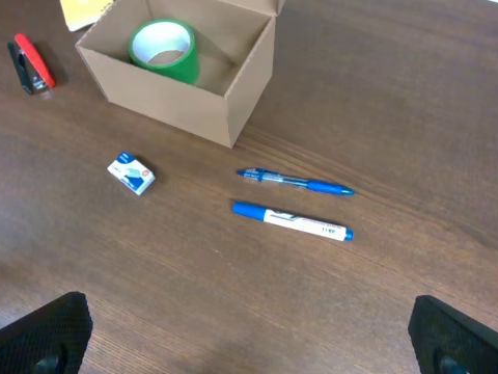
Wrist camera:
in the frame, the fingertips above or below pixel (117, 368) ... above
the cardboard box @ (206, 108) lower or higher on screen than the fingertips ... higher
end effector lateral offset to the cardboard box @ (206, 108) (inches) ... 2.0 to the left
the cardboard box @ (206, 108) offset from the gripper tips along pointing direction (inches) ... 12.0
